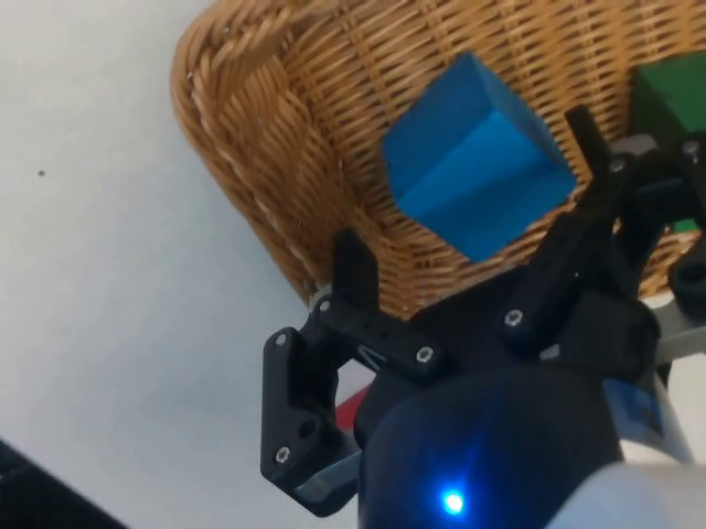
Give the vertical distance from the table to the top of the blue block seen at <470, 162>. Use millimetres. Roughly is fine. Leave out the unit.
71
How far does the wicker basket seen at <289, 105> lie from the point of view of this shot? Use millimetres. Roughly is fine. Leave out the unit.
273
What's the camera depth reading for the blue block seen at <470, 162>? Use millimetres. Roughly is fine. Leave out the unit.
237
